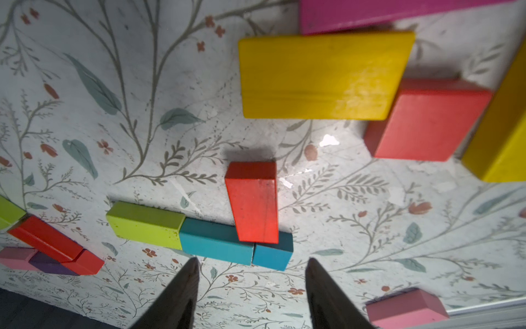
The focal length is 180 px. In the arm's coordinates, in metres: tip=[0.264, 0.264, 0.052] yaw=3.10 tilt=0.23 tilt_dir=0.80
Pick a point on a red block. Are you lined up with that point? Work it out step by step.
Red block: pixel (253, 201)
Going straight down, the gripper lands at: (264, 213)
Error right in the image ≈ -0.007 m
Error up in the image ≈ 0.010 m
Image right, in the arm's axes = (cos(yaw), sin(yaw)) = (cos(3.10), sin(3.10)) = (-0.999, 0.042)
Image up, in the arm's axes = (-sin(yaw), cos(yaw)) = (-0.042, -0.999)
Move = error right × image right + error up × image up = -0.007 × (-0.999, 0.042) + 0.010 × (-0.042, -0.999) = (0.007, -0.010) m
New position = tip + move = (0.264, 0.264) + (0.007, -0.010) = (0.271, 0.254) m
Distance to move = √(0.007² + (-0.010)²) = 0.012 m
Lined up (within 0.02 m)? 0.012 < 0.02, so yes
